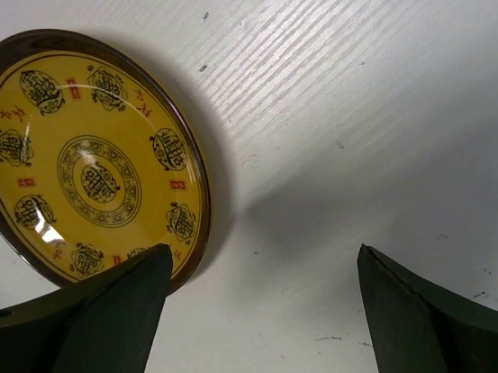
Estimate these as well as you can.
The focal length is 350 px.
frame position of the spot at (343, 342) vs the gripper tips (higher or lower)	lower
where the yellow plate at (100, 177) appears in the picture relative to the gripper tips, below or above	above
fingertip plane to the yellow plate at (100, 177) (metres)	0.060
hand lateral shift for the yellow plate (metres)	0.096 left
